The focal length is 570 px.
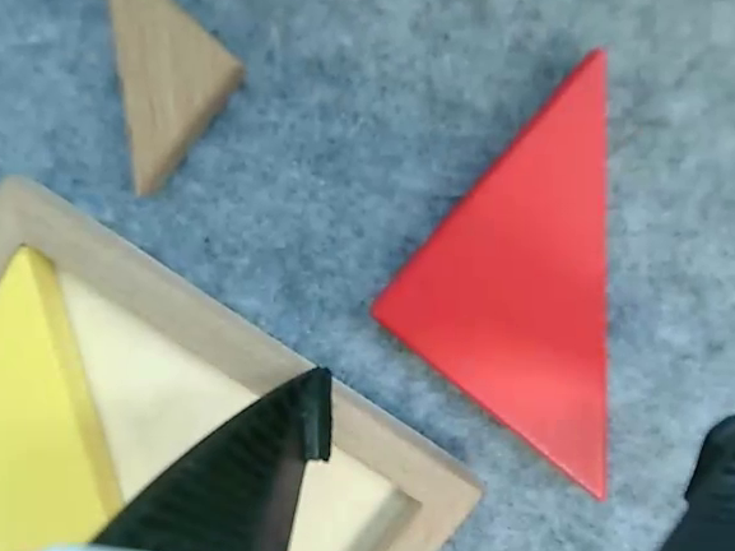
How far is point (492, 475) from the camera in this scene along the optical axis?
13.8cm

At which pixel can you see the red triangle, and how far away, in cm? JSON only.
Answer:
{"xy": [531, 291], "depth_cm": 12.1}

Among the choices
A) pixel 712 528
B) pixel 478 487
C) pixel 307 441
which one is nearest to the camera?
pixel 712 528

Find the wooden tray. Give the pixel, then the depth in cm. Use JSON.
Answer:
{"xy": [176, 308], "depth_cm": 12.2}

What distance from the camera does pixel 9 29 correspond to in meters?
0.121

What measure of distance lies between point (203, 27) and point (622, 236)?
0.100 meters

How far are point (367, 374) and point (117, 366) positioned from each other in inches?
2.29

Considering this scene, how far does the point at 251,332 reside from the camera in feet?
0.418

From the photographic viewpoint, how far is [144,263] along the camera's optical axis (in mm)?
124

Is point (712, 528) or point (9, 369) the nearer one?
point (712, 528)

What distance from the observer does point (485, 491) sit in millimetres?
139

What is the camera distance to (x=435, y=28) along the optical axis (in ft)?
0.393

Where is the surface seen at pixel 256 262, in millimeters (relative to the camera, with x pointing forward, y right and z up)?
(130, -25, 3)

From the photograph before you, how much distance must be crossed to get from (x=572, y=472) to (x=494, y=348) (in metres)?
0.033

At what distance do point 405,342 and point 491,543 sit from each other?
59mm

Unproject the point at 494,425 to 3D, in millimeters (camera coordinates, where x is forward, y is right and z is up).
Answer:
(136, 30, -35)

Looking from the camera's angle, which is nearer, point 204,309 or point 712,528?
point 712,528

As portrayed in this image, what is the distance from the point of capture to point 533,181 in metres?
0.117

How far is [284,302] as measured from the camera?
13.2 centimetres
